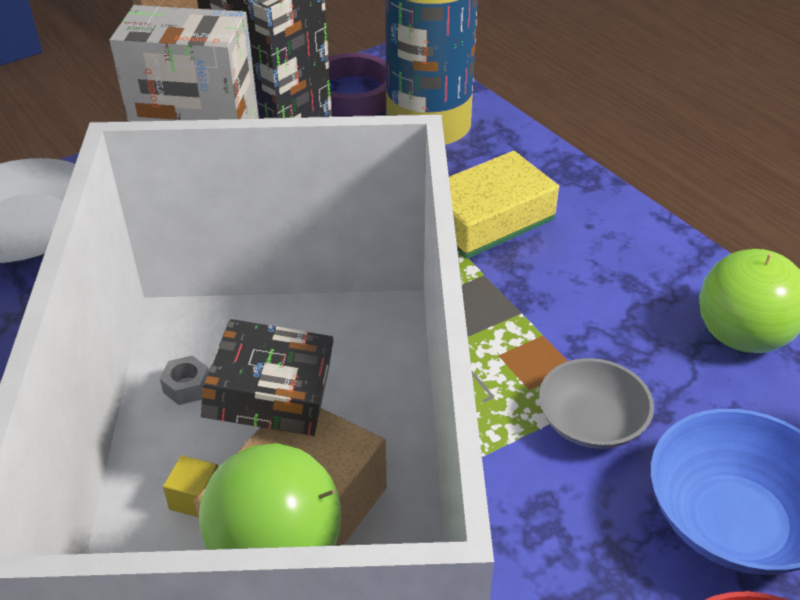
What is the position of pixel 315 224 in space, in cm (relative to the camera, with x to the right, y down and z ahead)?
(-6.7, -6.0, 79.7)

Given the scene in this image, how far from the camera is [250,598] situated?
0.483m

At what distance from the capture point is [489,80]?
2265 mm

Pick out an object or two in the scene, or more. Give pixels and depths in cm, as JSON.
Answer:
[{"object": "sponge", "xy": [499, 202], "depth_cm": 87.8}]

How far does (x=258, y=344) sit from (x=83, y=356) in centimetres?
11.6

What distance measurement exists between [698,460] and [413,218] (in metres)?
0.283

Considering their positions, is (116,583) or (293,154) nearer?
(116,583)

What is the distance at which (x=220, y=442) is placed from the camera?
2.400ft

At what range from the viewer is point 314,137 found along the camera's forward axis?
740 millimetres

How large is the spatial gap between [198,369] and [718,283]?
1.326ft

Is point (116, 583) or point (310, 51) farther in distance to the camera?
point (310, 51)

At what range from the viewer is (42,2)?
8.357 ft

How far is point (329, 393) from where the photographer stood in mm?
766

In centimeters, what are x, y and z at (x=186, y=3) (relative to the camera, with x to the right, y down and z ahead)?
(-47.0, -65.3, 220.1)

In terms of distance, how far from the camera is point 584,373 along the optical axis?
2.509 ft

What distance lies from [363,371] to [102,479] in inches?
8.24

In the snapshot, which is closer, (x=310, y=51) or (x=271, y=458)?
(x=271, y=458)

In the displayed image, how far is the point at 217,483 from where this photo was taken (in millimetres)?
552
